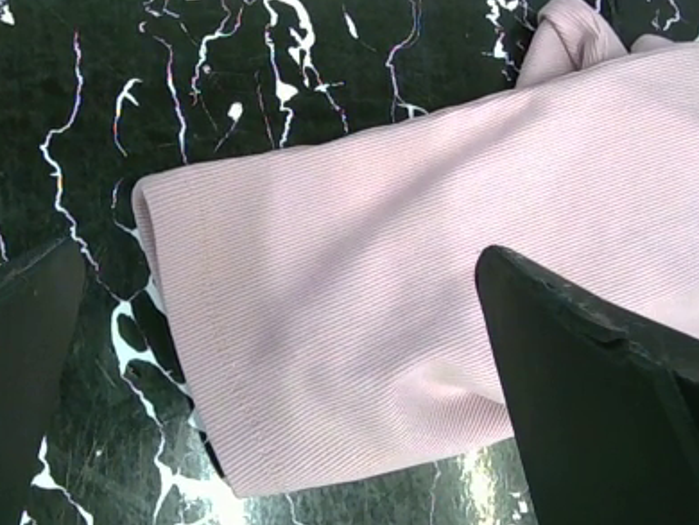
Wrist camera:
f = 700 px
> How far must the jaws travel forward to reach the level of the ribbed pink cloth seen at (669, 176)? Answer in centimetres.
8.9
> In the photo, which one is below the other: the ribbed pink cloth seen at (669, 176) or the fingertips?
the fingertips
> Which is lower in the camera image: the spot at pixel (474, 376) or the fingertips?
the spot at pixel (474, 376)
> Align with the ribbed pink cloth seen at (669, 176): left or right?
right
